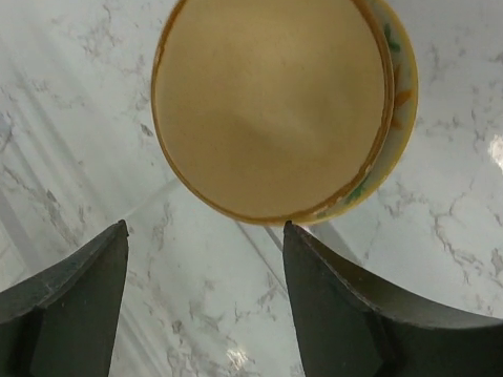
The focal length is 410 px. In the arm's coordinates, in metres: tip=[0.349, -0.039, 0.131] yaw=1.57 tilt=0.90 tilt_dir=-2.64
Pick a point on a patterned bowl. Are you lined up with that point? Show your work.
Patterned bowl: at (404, 64)
Where the gripper would land, going straight down: (258, 212)
Offset right in the picture ≈ 0.057 m
Offset up in the picture ≈ 0.062 m
Picture right, in the arm's axes = (cos(yaw), sin(yaw)) = (cos(1.57), sin(1.57)) = (0.001, 1.000)
Picture up, in the arm's axes = (-sin(yaw), cos(yaw)) = (-1.000, 0.001)
Move = offset right * picture right + offset up * picture up = 0.057 * (0.001, 1.000) + 0.062 * (-1.000, 0.001) = (-0.062, 0.057) m
Goal = tip + move = (0.349, -0.039) + (-0.062, 0.057) = (0.287, 0.018) m
Length of the move = sqrt((-0.062)^2 + 0.057^2) = 0.084 m
Lined up (within 0.02 m)? 0.084 >= 0.02, so no
